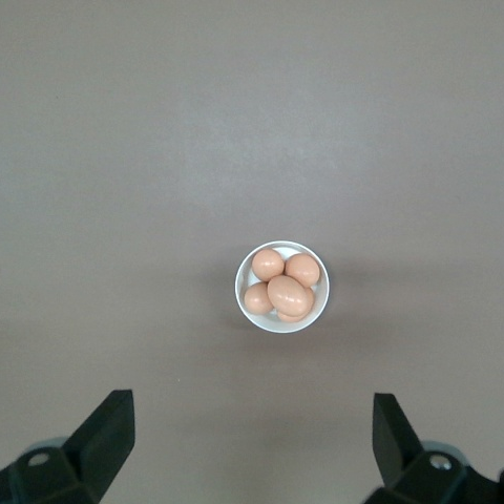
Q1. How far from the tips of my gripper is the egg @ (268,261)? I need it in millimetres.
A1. approx. 349 mm

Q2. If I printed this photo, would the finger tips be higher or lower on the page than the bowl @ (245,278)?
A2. lower

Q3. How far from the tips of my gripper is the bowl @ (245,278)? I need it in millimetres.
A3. approx. 378 mm

